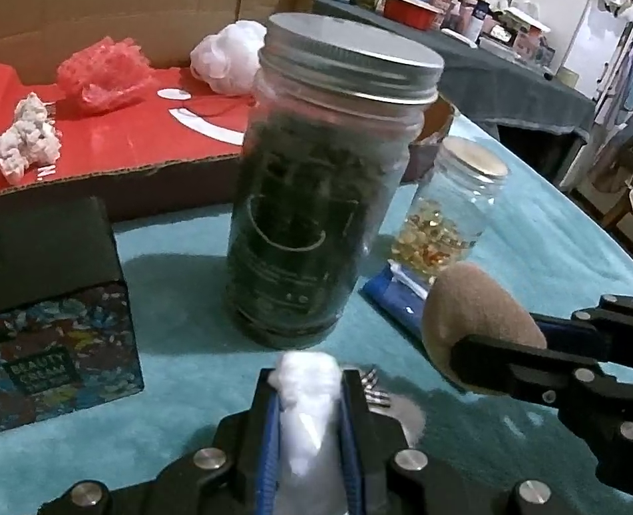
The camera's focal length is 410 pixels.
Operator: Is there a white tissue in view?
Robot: Yes
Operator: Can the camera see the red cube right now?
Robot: No
